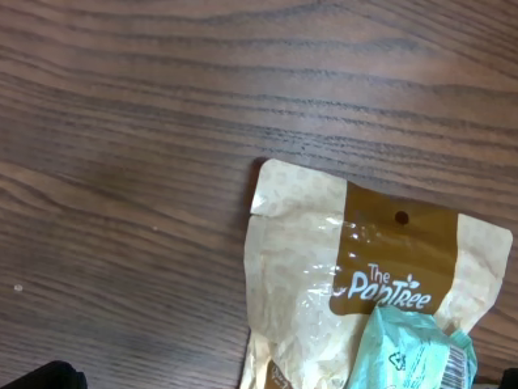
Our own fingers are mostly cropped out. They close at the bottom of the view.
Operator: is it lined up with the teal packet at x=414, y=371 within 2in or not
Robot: No
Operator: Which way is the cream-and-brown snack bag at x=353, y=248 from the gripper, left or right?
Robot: Right
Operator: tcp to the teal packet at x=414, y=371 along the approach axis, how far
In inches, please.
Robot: 3.2in
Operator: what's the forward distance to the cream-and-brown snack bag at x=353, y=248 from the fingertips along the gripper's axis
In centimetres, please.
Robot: 10.7cm
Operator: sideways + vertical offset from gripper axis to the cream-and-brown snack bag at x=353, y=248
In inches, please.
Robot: 1.3in right; 0.8in down
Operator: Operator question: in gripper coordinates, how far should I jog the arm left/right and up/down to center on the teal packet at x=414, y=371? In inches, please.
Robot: 2.4in right; 2.9in down
